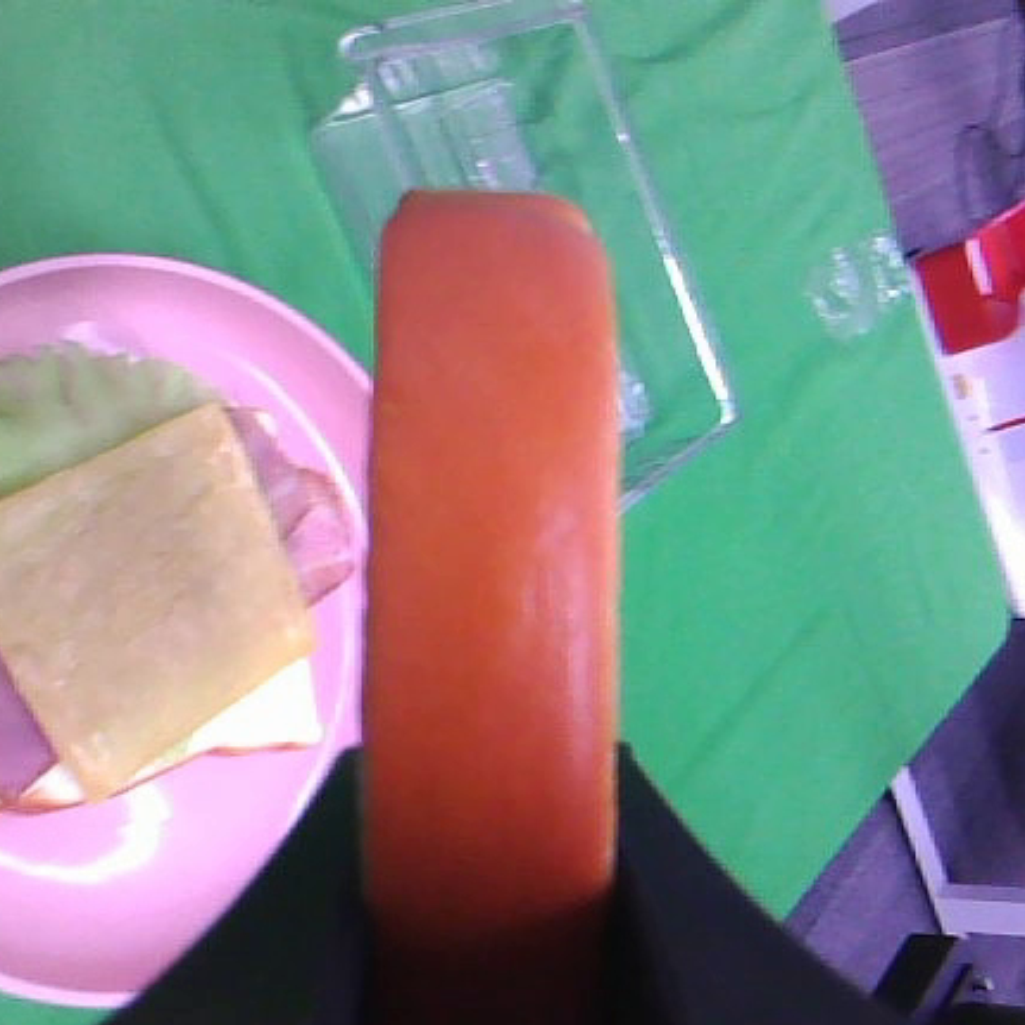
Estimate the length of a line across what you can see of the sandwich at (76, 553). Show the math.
Real span ≈ 12.1 cm
Edge pixels: (25, 358), (137, 784)
Apparent span = √((137 - 25)² + (784 - 358)²) = 440 px
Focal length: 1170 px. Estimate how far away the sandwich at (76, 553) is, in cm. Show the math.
Depth = focal length × real span / apparent span = 1170 × 12.1 / 440 = 32.2 cm
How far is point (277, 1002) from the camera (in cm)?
7.3
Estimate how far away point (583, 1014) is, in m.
0.09
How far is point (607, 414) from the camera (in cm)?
8.9
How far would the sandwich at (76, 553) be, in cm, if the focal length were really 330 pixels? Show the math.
Depth = focal length × real span / apparent span = 330 × 12.1 / 440 = 9.1 cm
